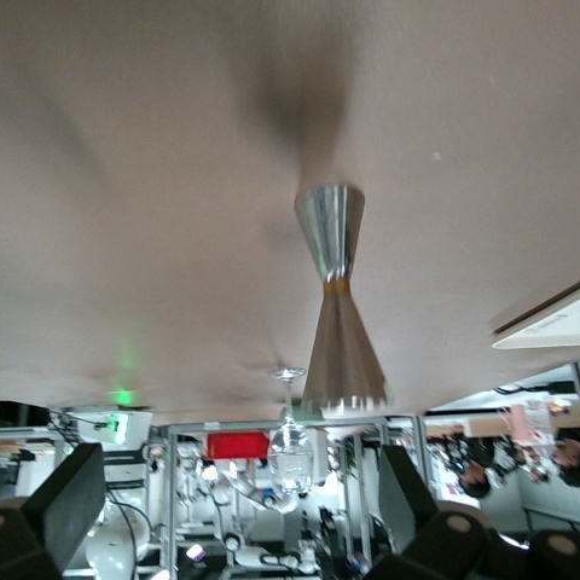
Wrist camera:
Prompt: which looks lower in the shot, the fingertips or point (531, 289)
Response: The fingertips

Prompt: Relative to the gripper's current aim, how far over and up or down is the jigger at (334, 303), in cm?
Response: Right: 4.3 cm and up: 5.0 cm

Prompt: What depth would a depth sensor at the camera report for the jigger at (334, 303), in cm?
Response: 24.4 cm

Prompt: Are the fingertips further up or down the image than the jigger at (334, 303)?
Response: Down

